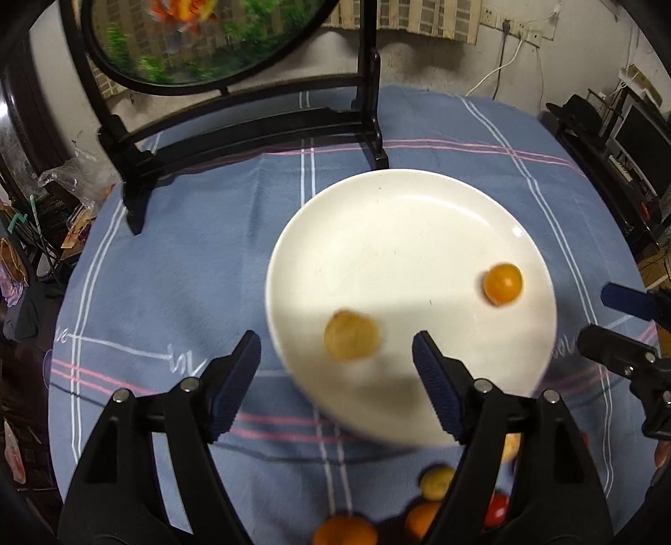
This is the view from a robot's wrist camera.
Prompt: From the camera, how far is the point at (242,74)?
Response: Maybe 8.4 in.

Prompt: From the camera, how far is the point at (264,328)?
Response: Maybe 8.1 in.

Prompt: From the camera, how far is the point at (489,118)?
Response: Maybe 13.8 in.

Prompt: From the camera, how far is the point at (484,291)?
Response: Maybe 8.2 in.

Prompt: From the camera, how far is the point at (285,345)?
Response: Maybe 6.7 in.

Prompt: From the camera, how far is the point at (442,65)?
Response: Maybe 27.0 in.

